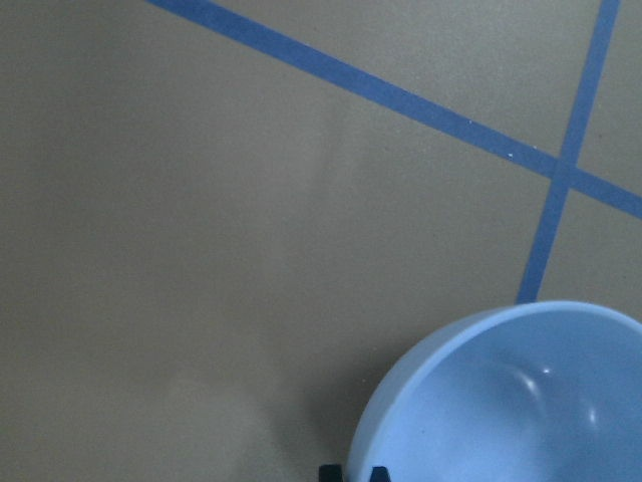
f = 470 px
Assess if the point at (55, 61) is at a larger distance from the camera than the point at (402, 115). Answer: No
Estimate how far from the lens the point at (610, 240) is. Answer: 21.8 cm
Distance of the point at (222, 318) from the lens? Answer: 17.8 cm
